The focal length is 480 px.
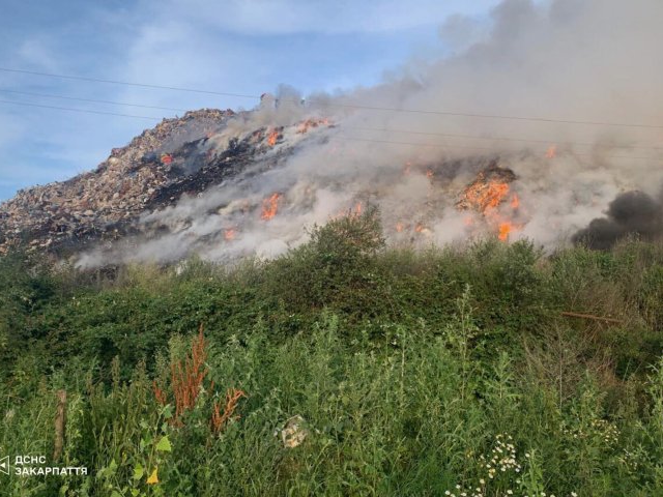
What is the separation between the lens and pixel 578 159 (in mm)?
18944

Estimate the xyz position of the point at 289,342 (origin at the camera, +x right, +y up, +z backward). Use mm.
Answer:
(-612, -1365, -7034)

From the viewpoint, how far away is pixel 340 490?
11.0ft

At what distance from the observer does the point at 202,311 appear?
28.6 feet

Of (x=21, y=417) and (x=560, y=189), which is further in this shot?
(x=560, y=189)

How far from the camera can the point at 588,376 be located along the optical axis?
4.70 m

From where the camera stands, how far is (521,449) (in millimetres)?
4078

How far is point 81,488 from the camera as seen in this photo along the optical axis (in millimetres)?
3141

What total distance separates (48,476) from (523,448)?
3624mm

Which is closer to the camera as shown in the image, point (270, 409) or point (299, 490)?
point (299, 490)

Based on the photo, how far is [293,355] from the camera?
19.2ft

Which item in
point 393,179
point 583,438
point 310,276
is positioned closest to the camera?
point 583,438

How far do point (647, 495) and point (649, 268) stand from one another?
8.13 m

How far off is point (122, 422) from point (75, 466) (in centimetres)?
44

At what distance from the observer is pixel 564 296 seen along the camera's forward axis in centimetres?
832

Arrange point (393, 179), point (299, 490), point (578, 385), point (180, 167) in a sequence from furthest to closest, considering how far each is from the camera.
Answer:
1. point (180, 167)
2. point (393, 179)
3. point (578, 385)
4. point (299, 490)

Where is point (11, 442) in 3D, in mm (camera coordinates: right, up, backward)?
(-2385, -1449, -3600)

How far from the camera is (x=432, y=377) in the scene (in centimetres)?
492

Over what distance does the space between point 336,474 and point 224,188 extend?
69.5 ft

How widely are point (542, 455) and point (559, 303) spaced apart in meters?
5.06

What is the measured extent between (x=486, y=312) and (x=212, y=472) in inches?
219

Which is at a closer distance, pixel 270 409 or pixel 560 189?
pixel 270 409

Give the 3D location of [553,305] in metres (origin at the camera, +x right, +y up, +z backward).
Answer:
(3.64, -0.94, -7.92)
